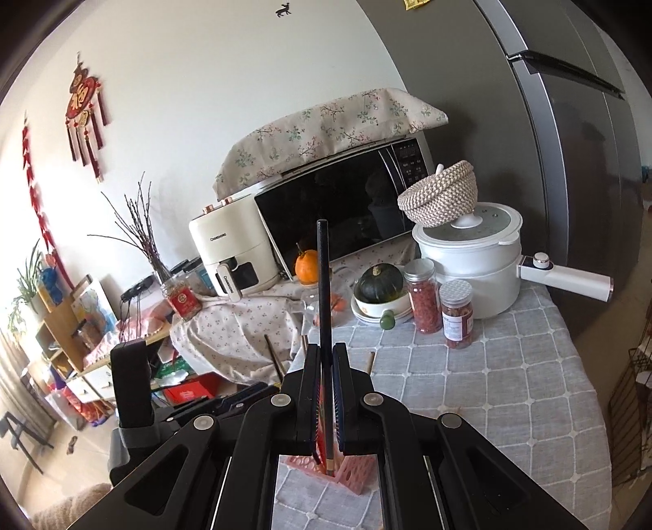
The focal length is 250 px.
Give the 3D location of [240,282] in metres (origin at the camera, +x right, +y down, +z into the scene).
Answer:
(-0.260, -0.012, 0.719)

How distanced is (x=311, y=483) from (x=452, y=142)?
35.88 inches

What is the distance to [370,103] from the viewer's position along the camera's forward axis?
0.472 m

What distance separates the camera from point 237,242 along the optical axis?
67.6 centimetres

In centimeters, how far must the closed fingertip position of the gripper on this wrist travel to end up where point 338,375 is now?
3.4

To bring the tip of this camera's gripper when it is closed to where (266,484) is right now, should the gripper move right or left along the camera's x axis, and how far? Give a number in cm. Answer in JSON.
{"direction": "left", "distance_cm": 1.7}

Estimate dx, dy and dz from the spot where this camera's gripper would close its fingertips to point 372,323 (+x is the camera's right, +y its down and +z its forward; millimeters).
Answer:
(96, 44, 408)

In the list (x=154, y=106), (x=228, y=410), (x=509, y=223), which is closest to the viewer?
(x=228, y=410)

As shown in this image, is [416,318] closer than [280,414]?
No

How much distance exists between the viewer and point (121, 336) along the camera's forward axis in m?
0.815

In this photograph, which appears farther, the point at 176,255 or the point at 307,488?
the point at 176,255

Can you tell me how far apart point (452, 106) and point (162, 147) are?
3.400 feet

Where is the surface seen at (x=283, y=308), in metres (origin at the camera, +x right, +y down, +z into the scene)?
(-0.127, 0.061, 0.702)

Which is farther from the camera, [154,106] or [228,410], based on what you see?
[154,106]

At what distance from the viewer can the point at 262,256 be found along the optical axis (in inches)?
28.50

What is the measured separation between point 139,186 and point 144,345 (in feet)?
3.407

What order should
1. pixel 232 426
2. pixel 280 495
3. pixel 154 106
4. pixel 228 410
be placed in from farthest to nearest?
pixel 154 106
pixel 280 495
pixel 228 410
pixel 232 426

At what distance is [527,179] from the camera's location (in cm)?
40.0

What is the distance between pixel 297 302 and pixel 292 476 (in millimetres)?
482

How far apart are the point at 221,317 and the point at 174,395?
0.646 m

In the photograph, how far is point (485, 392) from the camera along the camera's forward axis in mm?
312

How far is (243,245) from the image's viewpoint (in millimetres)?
687

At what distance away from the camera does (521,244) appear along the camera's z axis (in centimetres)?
50.9

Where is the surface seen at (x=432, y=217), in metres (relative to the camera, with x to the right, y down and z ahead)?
(0.191, -0.126, 0.418)

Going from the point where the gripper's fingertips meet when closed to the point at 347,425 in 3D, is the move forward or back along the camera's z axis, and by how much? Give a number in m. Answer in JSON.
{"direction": "back", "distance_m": 0.058}

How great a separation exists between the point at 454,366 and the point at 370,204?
1.408ft

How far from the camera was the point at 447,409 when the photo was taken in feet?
1.056
